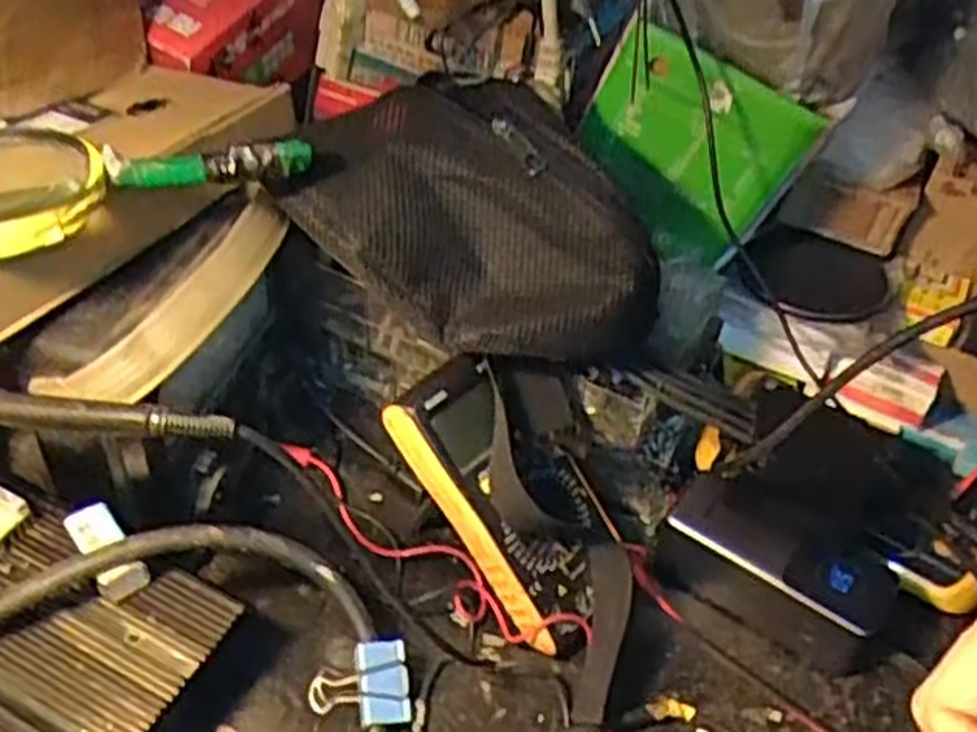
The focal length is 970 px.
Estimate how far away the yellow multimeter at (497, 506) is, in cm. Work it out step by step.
Endpoints: (418, 382), (578, 649)
Physical span ≈ 17.8 cm
Span in the image = √((578 - 418)² + (649 - 382)²) = 311 px
Distance = focal length · physical span / span in the image = 970 · 17.8 / 311 = 55.5 cm
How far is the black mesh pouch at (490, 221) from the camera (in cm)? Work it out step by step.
Endpoints: (294, 221), (640, 221)
Physical span ≈ 18.8 cm
Span in the image = 640 - 294 = 346 px
Distance = focal length · physical span / span in the image = 970 · 18.8 / 346 = 52.7 cm
